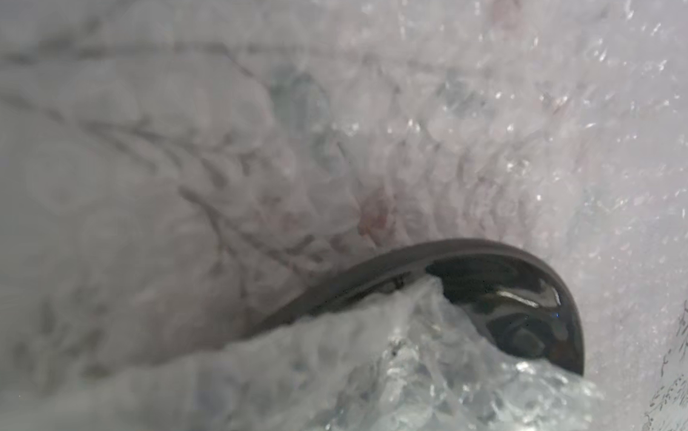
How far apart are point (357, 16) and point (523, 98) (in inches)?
1.85

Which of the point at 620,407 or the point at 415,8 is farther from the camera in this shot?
the point at 620,407

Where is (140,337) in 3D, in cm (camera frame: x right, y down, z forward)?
(-3.3, 1.9, 6.8)

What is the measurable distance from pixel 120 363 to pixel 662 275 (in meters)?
0.216

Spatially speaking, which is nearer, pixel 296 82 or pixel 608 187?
pixel 296 82

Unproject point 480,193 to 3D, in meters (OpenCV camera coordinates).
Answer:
(0.033, -0.005, 0.098)

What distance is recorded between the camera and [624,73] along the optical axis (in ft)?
0.366

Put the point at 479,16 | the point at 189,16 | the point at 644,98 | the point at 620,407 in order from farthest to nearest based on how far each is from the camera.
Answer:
the point at 620,407 → the point at 644,98 → the point at 479,16 → the point at 189,16

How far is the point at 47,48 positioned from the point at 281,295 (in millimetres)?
49

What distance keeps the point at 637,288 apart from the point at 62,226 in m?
0.204

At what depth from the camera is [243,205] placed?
0.071 m

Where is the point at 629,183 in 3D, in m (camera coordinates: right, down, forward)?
(0.096, -0.010, 0.133)

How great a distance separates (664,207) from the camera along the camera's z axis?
0.155m

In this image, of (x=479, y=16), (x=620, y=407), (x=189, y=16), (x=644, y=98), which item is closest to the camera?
(x=189, y=16)

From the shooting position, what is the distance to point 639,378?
0.691ft

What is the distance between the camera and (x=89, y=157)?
0.057m

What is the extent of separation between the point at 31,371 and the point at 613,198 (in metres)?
0.154

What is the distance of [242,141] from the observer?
0.068m

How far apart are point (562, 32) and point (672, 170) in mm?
92

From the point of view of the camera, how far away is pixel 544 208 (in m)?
0.112

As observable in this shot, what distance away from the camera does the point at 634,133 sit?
0.124m

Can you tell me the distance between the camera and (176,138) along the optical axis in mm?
63

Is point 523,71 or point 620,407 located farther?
point 620,407
